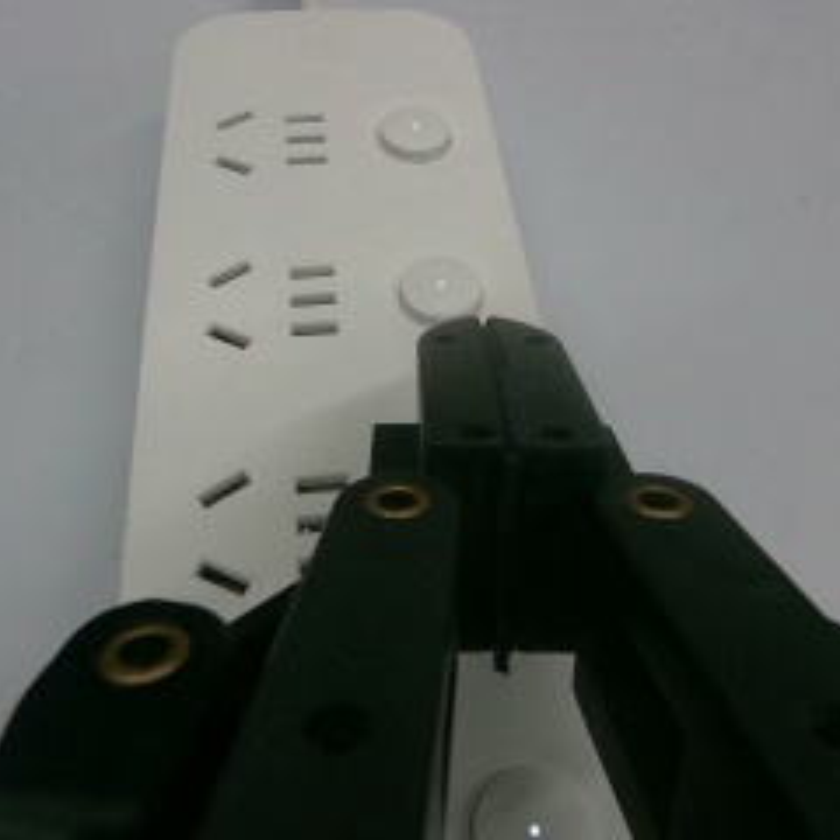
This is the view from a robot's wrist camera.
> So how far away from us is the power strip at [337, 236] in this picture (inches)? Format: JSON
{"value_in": 5.5}
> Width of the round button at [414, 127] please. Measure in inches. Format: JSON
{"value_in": 0.6}
